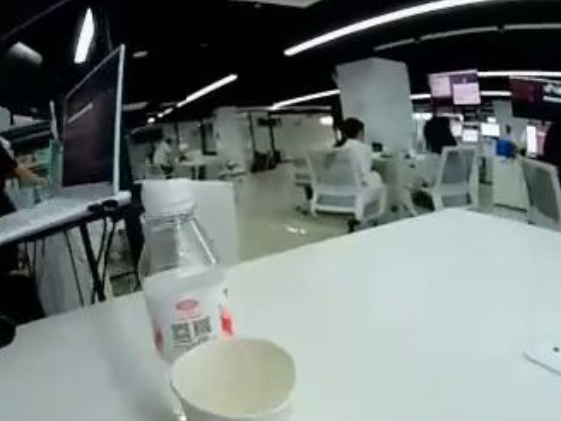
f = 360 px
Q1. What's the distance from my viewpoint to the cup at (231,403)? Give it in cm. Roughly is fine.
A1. About 16 centimeters

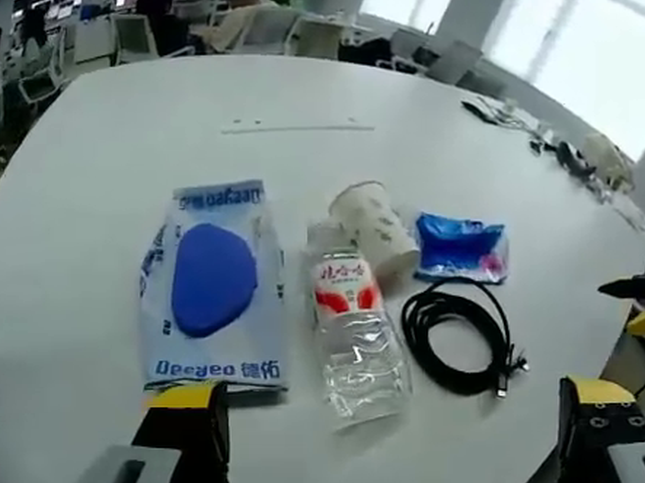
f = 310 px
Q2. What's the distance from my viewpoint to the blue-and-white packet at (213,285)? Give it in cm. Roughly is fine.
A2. About 24 centimeters

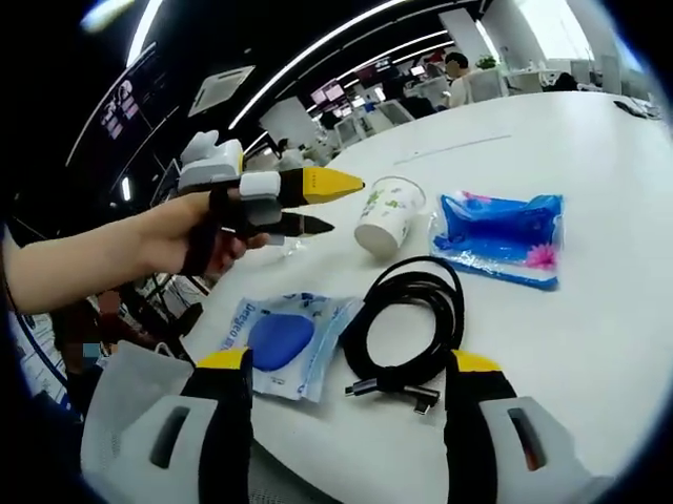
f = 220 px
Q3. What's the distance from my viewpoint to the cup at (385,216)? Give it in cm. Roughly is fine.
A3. About 23 centimeters

